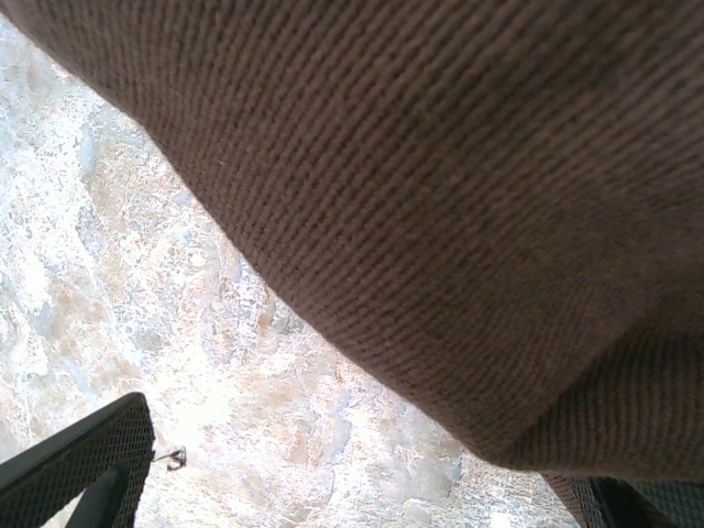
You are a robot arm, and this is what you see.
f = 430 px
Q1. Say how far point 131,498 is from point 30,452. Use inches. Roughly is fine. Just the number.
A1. 1

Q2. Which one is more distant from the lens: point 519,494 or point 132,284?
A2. point 132,284

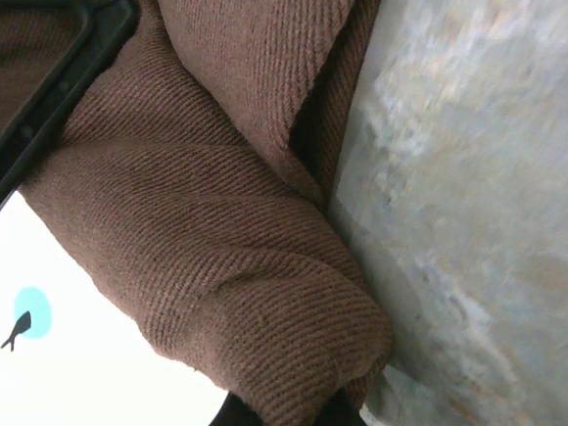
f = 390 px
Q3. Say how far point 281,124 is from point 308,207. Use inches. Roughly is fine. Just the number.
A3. 1

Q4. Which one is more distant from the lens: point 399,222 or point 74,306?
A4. point 74,306

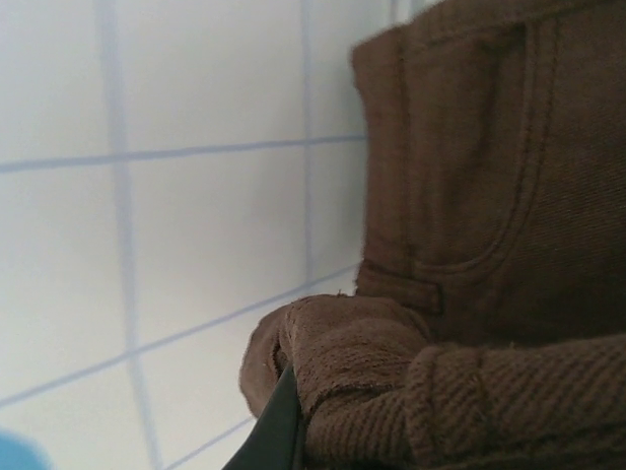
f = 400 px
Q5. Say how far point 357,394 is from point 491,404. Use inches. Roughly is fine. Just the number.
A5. 1

